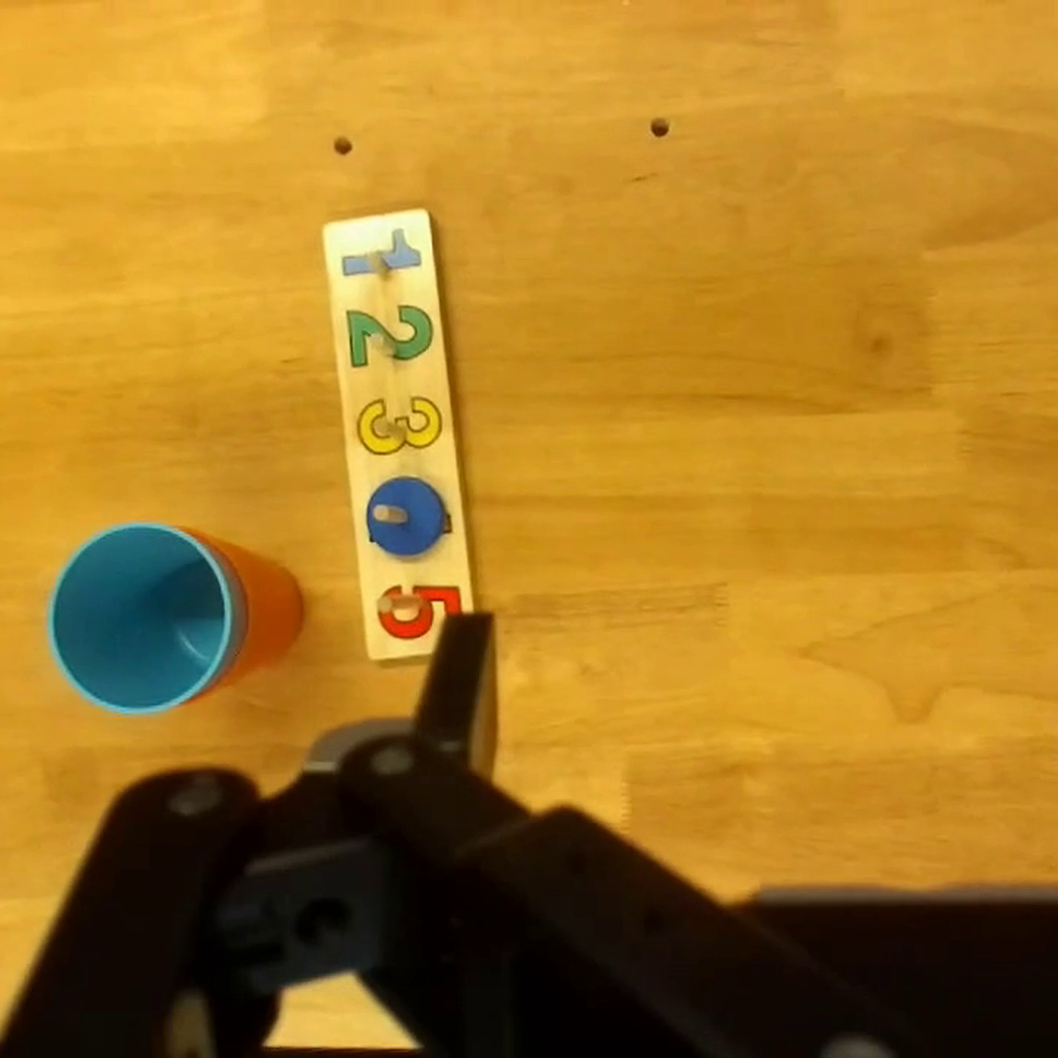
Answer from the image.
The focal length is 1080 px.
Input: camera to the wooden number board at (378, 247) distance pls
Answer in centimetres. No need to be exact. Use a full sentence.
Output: From the viewpoint of this photo, the wooden number board at (378, 247) is 54 cm away.
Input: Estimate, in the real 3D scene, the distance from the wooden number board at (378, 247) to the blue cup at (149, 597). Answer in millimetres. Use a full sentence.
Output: The wooden number board at (378, 247) and the blue cup at (149, 597) are 203 mm apart.
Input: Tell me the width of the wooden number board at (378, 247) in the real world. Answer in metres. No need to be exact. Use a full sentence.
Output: The wooden number board at (378, 247) measures 0.06 m across.
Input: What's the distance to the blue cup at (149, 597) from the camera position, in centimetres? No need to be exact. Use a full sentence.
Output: The blue cup at (149, 597) is at a depth of 51 cm.
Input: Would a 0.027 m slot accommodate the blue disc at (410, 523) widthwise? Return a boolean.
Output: false
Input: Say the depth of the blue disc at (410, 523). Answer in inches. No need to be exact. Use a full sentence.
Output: The blue disc at (410, 523) has a depth from the camera of 20 in.
